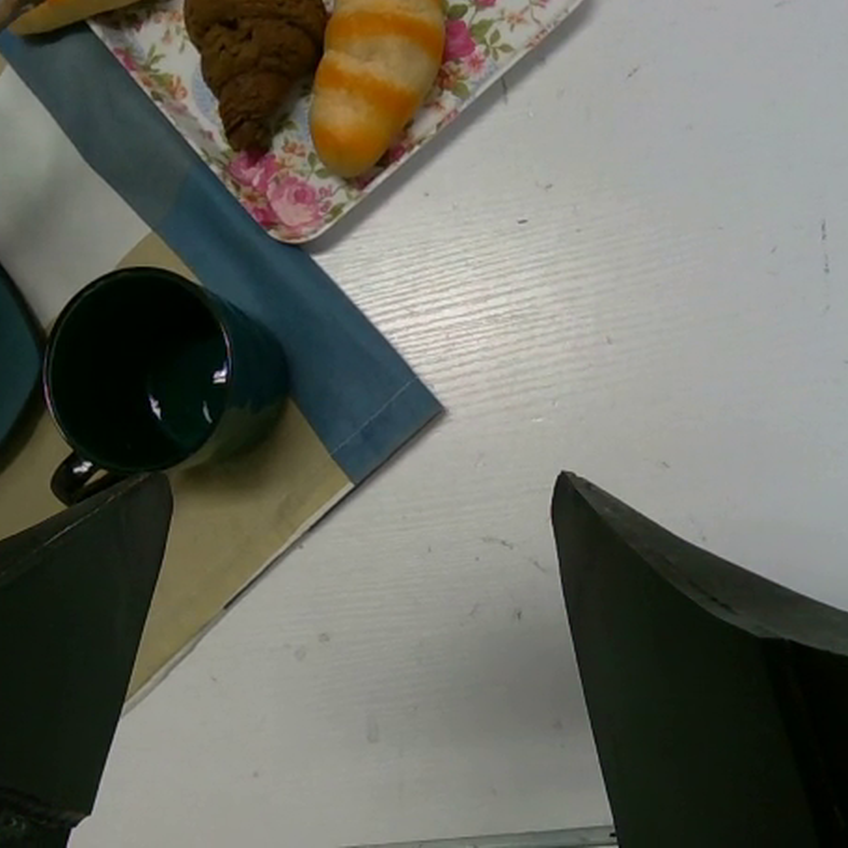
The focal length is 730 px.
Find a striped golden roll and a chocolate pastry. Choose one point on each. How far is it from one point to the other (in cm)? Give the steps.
Striped golden roll: pixel (375, 56), depth ≈ 34.8 cm
Chocolate pastry: pixel (256, 38), depth ≈ 35.1 cm
Gap in the image plane ≈ 5.9 cm
Depth gap = 35.1 - 34.8 = 0.3 cm
Distance = √(gap in the image plane² + depth gap²) = √(5.9² + 0.3²) = 5.9 cm
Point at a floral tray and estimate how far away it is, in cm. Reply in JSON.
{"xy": [511, 10], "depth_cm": 37.3}
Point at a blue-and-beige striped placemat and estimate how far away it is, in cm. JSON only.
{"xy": [343, 373], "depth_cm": 37.2}
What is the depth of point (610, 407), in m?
0.359
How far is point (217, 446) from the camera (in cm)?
31.9
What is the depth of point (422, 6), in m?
0.350
